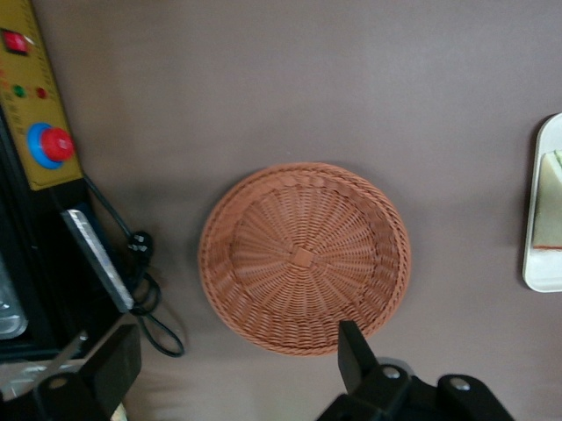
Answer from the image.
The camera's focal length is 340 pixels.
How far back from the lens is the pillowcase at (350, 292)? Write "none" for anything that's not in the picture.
none
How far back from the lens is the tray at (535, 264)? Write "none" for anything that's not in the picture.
The distance between the lens and the tray at (535, 264) is 0.503 m.
